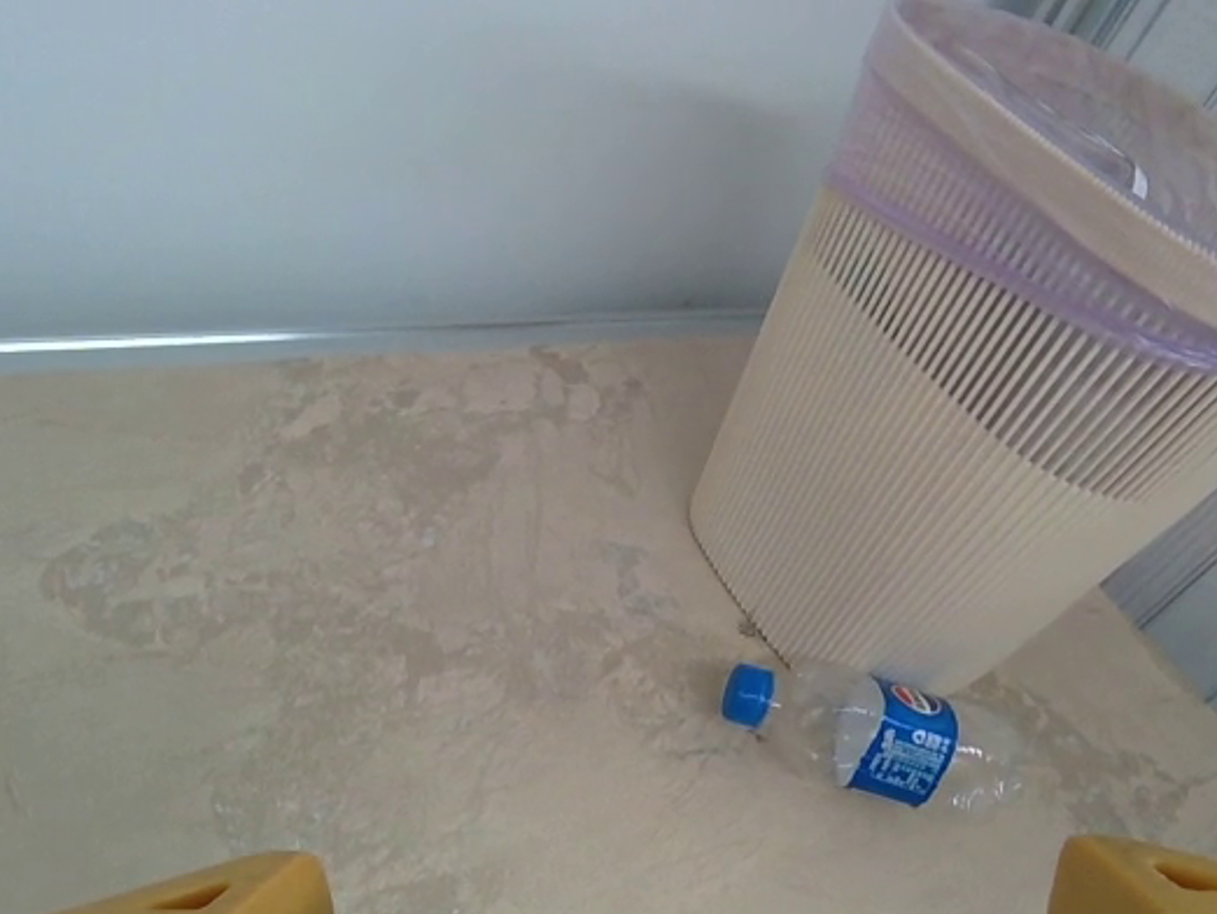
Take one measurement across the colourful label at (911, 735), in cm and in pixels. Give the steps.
True size ≈ 5.4 cm
Edge pixels: (893, 797), (924, 695)
Apparent size = sqrt((924 - 893)^2 + (797 - 695)^2) = 107 px
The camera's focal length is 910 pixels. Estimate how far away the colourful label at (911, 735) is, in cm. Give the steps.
Depth = focal length * true size / apparent size = 910 * 5.4 / 107 = 45.9 cm
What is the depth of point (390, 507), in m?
0.50
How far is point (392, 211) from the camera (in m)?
0.63
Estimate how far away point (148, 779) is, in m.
0.36
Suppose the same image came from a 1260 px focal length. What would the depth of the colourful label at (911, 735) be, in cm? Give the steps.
Depth = focal length * true size / apparent size = 1260 * 5.4 / 107 = 63.6 cm
